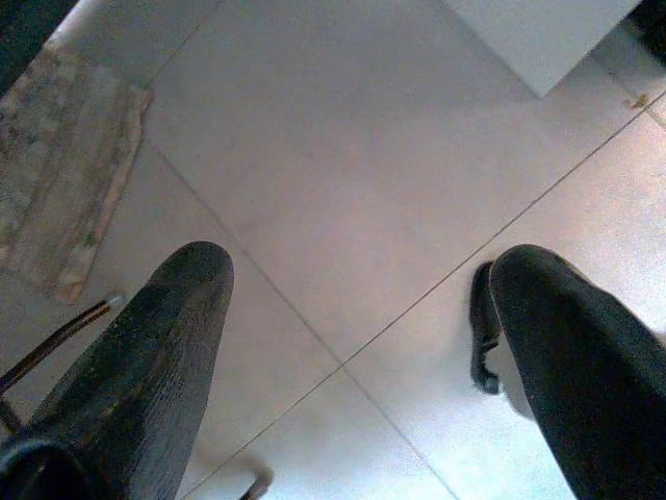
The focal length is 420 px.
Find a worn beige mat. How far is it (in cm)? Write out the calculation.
Position in the image: (62, 177)
Endpoints: (8, 273), (95, 64)
Apparent size = sqrt((95 - 8)^2 + (273 - 64)^2) = 226 px
True size ≈ 38.7 cm
Distance from the camera = focal length * true size / apparent size = 420 * 38.7 / 226 = 71.9 cm
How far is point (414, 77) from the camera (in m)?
0.612
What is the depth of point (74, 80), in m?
0.711
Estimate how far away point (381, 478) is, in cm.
63.3
